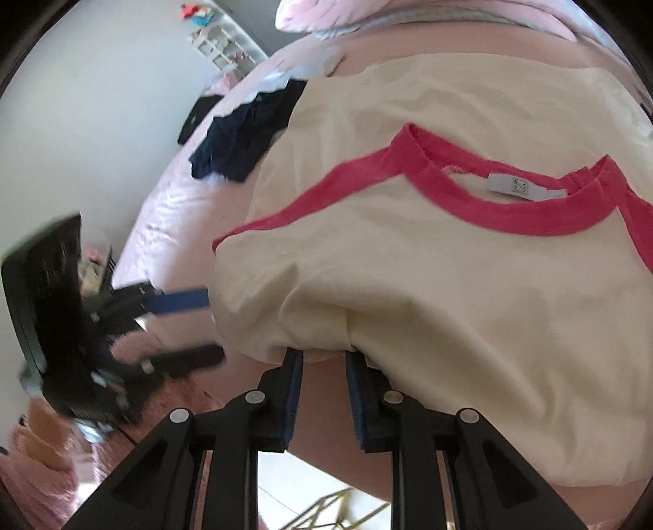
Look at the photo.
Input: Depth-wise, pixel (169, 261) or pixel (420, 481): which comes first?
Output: Pixel (420, 481).
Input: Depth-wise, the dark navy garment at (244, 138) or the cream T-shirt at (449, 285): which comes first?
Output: The cream T-shirt.
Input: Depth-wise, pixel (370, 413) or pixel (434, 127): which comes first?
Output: Pixel (370, 413).
